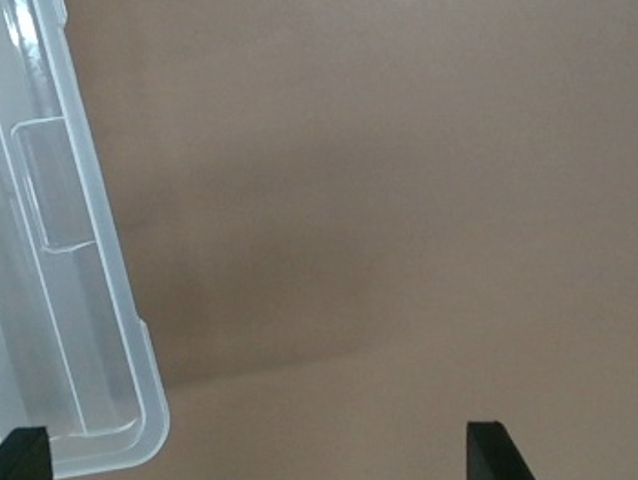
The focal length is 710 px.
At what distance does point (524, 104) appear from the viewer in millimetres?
594

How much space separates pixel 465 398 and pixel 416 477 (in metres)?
0.092

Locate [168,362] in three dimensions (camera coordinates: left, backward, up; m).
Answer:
(0.139, -0.662, -0.112)

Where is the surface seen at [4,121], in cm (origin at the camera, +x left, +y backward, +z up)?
(23.0, -50.4, 8.6)

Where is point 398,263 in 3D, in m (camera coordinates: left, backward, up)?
(-0.070, -0.633, -0.020)

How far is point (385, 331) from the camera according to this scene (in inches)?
25.59

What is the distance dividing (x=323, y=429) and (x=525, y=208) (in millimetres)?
276

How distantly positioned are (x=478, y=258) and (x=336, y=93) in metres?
0.192

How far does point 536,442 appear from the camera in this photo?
676mm

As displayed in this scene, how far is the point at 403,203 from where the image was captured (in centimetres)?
61.9

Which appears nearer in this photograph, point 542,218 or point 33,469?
point 33,469

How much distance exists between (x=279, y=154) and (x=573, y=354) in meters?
0.322

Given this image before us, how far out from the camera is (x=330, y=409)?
671 mm

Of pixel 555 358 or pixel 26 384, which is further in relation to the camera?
pixel 555 358

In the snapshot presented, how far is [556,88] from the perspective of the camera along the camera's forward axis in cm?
59.0

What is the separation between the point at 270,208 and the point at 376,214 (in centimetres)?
9.3

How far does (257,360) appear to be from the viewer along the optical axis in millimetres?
660

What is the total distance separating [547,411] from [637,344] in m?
0.101

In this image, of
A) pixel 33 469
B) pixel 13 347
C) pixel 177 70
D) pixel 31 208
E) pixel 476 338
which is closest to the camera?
pixel 33 469

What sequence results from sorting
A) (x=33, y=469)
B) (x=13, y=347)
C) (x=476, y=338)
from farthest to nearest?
1. (x=476, y=338)
2. (x=13, y=347)
3. (x=33, y=469)

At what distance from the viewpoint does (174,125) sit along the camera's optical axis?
0.605m

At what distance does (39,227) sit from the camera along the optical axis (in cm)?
52.4

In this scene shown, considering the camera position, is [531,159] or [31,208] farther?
[531,159]
